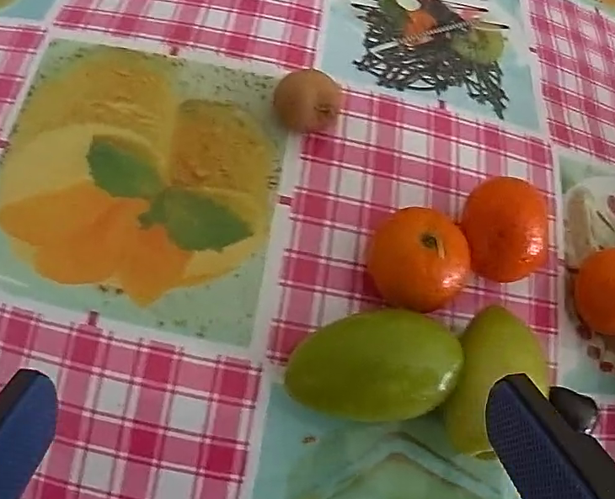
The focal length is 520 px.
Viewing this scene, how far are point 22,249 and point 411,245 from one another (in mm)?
137

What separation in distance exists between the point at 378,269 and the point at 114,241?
0.093 metres

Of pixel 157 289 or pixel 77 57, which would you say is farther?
pixel 77 57

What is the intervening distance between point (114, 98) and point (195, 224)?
0.065 metres

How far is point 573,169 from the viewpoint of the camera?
0.231 m

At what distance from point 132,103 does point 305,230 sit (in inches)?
3.42

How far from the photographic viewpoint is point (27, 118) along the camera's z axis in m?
0.183

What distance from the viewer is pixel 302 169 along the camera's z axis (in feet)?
0.660

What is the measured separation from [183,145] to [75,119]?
4.6cm

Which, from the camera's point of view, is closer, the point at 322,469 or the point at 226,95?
the point at 322,469

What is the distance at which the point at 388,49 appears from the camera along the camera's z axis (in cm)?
23.2

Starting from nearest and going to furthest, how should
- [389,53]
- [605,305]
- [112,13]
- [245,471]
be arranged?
1. [245,471]
2. [605,305]
3. [112,13]
4. [389,53]

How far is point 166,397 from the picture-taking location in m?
0.162

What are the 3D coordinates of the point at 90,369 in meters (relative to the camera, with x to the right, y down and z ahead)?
(-0.072, 0.041, 0.160)

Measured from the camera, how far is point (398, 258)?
0.170 metres

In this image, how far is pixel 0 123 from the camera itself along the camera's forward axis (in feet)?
0.592

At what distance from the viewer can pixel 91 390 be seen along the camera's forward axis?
6.19 inches

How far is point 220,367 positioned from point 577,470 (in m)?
0.122

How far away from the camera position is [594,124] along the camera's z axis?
9.80 inches

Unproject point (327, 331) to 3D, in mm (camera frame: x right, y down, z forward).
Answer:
(6, 25, 157)

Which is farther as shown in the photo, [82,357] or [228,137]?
[228,137]

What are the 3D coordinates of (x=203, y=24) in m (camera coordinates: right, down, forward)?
(-0.046, -0.102, 0.215)

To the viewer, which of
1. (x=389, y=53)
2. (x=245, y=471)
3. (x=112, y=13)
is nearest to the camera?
(x=245, y=471)
